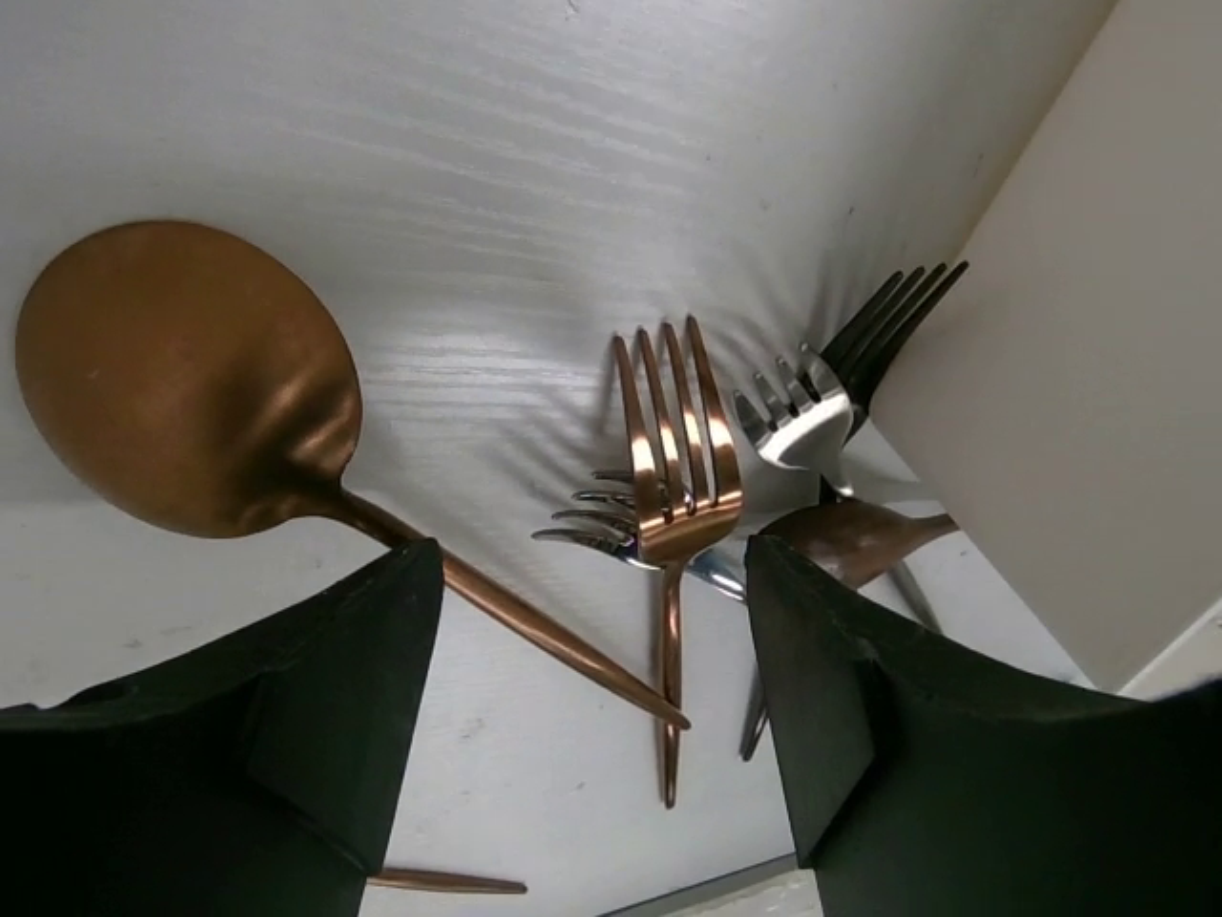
The width of the copper spoon @ (x=188, y=373) is 0.048 m.
Checking the copper spoon @ (x=188, y=373) against the copper fork @ (x=684, y=514), the one with less depth is the copper spoon.
The copper spoon @ (x=188, y=373) and the copper fork @ (x=684, y=514) sit about 0.104 m from each other.
